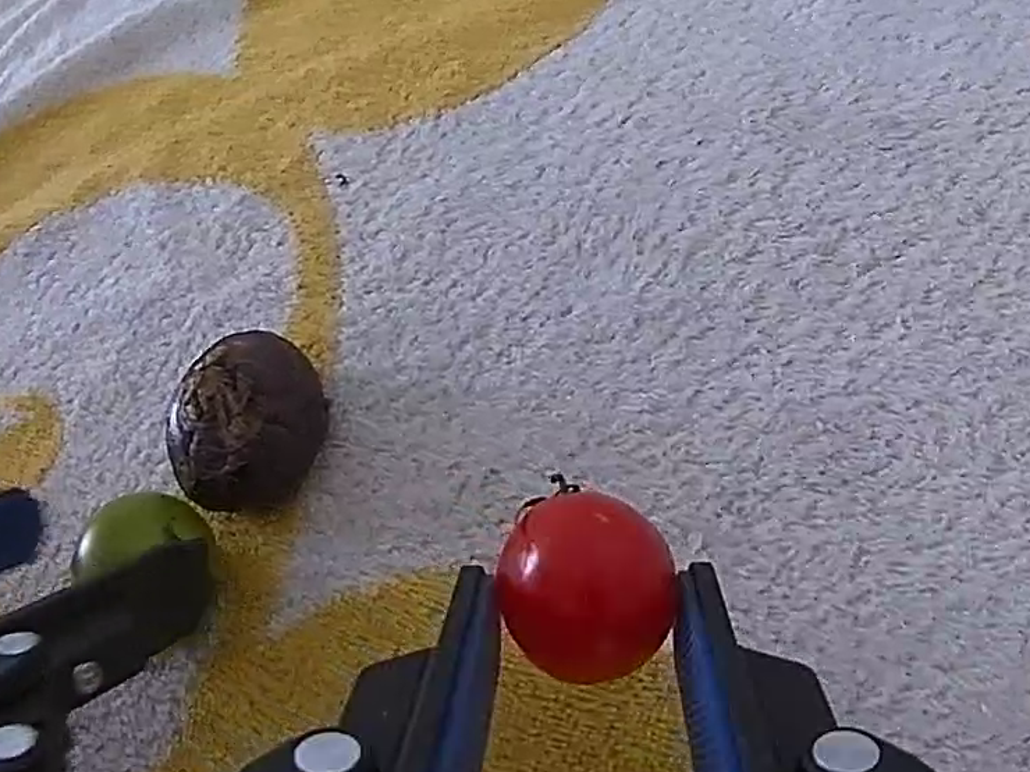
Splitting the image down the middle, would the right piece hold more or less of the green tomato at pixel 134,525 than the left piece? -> less
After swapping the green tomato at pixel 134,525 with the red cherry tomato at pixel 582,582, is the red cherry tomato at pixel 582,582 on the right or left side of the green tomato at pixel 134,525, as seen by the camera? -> left
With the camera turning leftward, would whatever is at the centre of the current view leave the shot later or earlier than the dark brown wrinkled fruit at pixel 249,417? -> earlier
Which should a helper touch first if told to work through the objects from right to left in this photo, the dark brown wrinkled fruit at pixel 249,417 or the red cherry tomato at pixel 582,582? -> the red cherry tomato
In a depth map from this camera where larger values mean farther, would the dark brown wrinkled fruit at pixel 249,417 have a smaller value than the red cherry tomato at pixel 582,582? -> no
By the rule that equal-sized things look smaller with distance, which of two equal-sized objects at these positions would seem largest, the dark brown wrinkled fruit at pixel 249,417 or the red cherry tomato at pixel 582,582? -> the red cherry tomato
